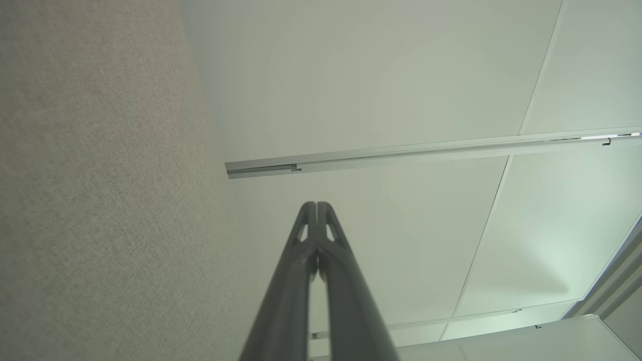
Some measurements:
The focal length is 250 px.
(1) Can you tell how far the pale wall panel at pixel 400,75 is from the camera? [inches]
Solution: 23.0 inches, roughly.
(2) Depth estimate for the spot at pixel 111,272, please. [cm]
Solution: Close to 16.9 centimetres.
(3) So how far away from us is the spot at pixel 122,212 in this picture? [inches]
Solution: Somewhere near 7.2 inches.
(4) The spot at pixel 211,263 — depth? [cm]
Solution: Around 32.7 centimetres.
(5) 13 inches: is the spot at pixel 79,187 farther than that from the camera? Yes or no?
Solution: No.
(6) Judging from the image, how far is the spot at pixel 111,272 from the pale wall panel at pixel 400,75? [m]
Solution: Approximately 0.634 metres.
